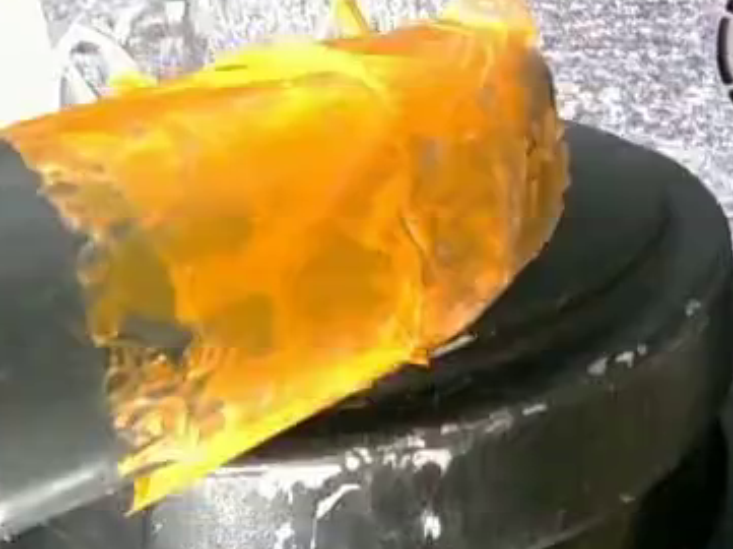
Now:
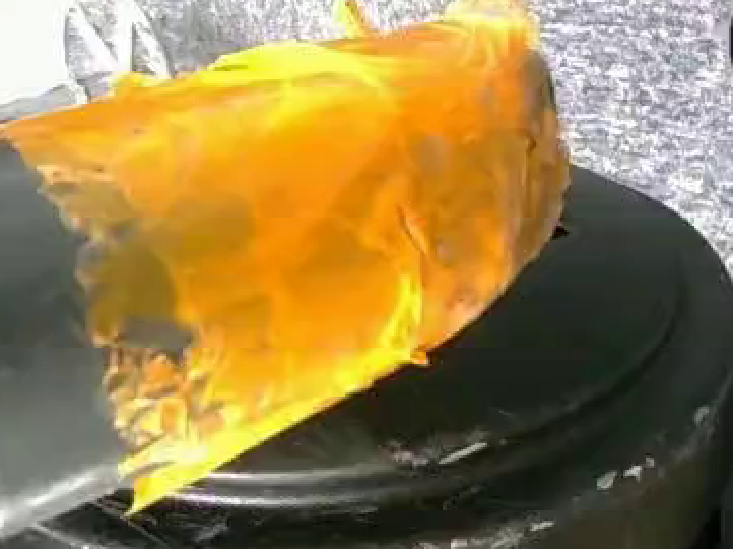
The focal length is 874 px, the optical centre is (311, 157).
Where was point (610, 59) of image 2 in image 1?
[601, 83]
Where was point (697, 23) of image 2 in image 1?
[684, 41]
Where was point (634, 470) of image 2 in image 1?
[626, 356]
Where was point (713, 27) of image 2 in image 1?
[700, 43]
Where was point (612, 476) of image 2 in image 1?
[604, 362]
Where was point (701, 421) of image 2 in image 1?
[693, 315]
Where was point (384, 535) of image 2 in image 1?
[375, 424]
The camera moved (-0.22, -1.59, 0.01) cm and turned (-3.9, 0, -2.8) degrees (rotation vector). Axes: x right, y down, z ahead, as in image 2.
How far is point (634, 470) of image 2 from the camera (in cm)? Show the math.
Same point in image 1: (626, 356)
Lens distortion: small
With the camera's turn undone = (626, 356) rotated by (3.9, 0, 2.8) degrees = (613, 309)
Shift in y = 309 − 470 = -161 px
Pixels from centre = 309 − 157 = 152 px
Depth = (focal length × move down − pixels from centre × move ahead) ÷ shift = (874 × (-1.59) − 152 × 0.01) ÷ (-161) = (-1389.66 − 1.52) ÷ (-161) = -1391.18 ÷ (-161) = 8.6 cm
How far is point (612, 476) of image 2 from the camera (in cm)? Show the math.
Same point in image 1: (604, 362)
Lens distortion: small
With the camera's turn undone = (604, 362) rotated by (3.9, 0, 2.8) degrees = (591, 314)
Shift in y = 314 − 476 = -162 px
Pixels from centre = 314 − 157 = 157 px
Depth = (focal length × move down − pixels from centre × move ahead) ÷ shift = (874 × (-1.59) − 157 × 0.01) ÷ (-162) = (-1389.66 − 1.57) ÷ (-162) = -1391.23 ÷ (-162) = 8.6 cm
